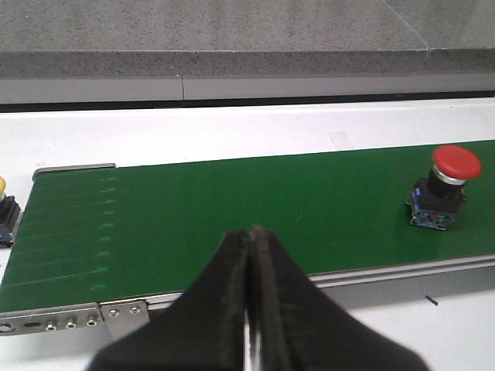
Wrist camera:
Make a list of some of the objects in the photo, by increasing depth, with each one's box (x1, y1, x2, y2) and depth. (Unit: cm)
green board: [0, 141, 495, 311]; 33.1 cm
red-topped black button: [432, 145, 482, 179]; 33.3 cm

